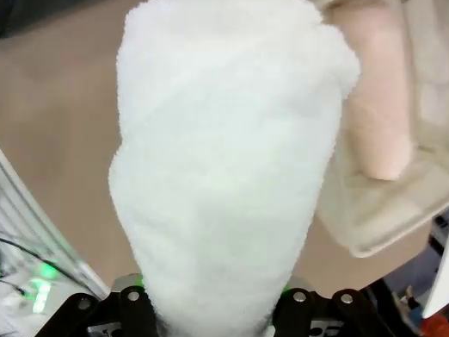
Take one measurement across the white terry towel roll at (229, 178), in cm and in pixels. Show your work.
Real size ≈ 6.1 cm
Edges: (121, 143), (315, 206)
Size in pixels = √((315 − 121)² + (206 − 143)²) = 204 px
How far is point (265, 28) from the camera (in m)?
0.069
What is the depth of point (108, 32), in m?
0.270
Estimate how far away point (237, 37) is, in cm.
7.0
